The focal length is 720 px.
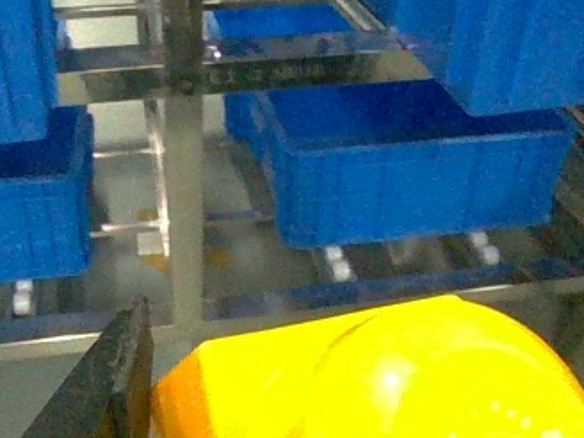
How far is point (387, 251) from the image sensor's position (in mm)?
1417

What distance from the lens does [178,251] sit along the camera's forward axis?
0.853 m

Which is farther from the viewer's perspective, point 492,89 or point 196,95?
point 196,95

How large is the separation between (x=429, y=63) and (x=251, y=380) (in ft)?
1.900

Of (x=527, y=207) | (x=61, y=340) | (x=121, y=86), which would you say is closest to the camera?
(x=121, y=86)

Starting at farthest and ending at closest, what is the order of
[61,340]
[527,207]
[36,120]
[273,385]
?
[527,207]
[61,340]
[36,120]
[273,385]

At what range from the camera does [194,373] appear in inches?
3.37

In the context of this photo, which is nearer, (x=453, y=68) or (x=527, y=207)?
(x=453, y=68)

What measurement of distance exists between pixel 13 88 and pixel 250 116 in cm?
78.7

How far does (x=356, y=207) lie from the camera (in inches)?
41.55

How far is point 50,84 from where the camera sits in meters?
0.522

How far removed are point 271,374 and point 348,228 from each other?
1.001m

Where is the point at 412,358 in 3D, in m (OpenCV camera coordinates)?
(0.011, 0.013, 0.068)

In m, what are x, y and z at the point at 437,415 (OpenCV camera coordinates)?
(0.013, 0.017, 0.066)

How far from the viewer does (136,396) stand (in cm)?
8.5

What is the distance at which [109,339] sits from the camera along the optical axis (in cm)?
8.4

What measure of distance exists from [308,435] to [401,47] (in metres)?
0.670

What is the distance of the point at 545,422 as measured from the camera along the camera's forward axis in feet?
0.230

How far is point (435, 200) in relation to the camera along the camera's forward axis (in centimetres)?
107.9

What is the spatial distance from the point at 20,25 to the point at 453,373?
463 mm

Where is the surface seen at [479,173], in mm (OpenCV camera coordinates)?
(268, -67, 1067)

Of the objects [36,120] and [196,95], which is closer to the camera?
[36,120]
